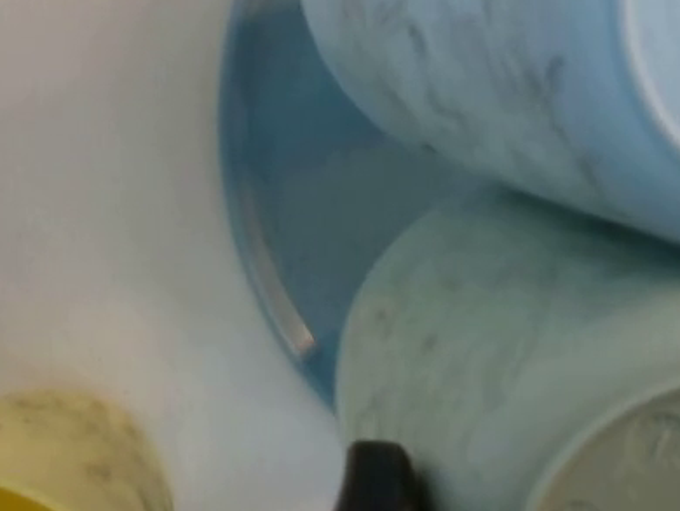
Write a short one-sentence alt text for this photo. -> A blurry close-up of scuffed, cup-like objects in pale blue, pale green and yellow, with a flat blue rounded item on a white surface.
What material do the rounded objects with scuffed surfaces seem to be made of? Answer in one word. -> Plastic
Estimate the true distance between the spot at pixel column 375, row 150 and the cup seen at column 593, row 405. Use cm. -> 15.9 centimetres
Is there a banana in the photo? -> No, there isn't.
